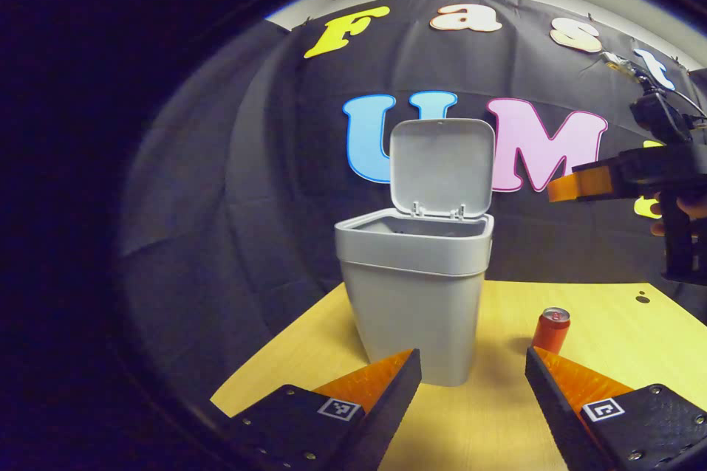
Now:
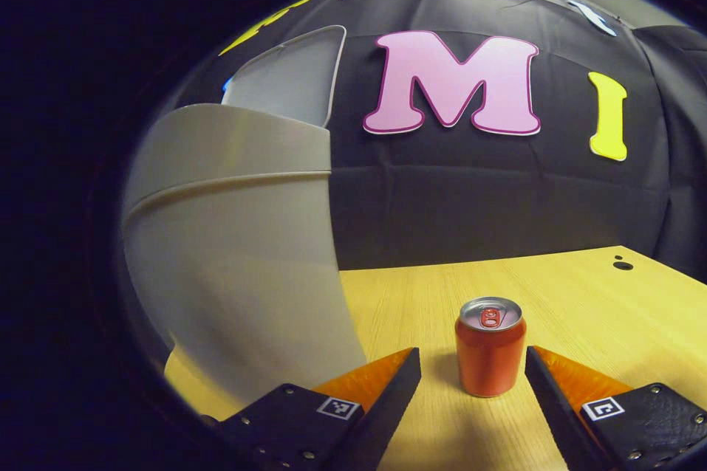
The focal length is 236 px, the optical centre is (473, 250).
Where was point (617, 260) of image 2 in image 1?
[639, 295]
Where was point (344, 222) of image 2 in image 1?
hidden
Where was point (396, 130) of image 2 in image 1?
[503, 189]
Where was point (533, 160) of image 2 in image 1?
[590, 217]
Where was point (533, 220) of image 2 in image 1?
[584, 259]
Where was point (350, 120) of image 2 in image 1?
hidden
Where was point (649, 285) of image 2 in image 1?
[657, 316]
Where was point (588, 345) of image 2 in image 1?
[601, 344]
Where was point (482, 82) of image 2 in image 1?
[564, 157]
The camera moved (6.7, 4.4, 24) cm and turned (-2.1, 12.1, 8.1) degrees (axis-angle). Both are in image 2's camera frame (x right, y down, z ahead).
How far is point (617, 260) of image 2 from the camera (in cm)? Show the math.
In image 1: (639, 295)
Lens distortion: too large to triangulate
Depth by eye ~ 55.5 cm
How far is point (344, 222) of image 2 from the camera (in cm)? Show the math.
In image 1: hidden, so can't triangulate
Depth by eye ~ 44.4 cm
